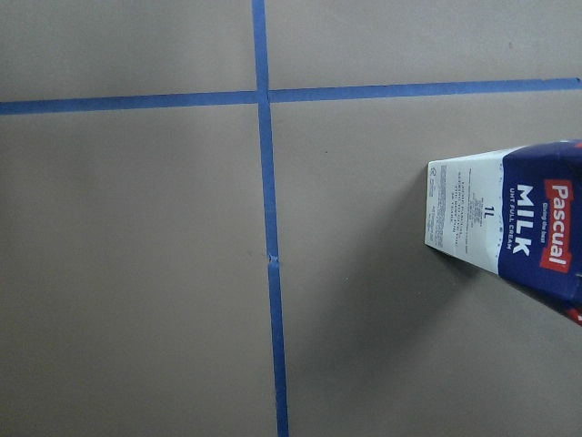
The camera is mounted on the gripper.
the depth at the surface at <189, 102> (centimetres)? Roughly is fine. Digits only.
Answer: 34
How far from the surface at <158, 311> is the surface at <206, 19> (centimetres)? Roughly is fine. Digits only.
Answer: 24
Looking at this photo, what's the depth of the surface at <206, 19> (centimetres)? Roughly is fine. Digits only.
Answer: 33
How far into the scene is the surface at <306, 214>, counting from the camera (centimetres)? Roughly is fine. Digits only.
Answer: 35
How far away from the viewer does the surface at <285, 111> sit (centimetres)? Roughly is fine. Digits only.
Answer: 34
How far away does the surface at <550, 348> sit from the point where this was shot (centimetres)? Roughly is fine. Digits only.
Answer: 38
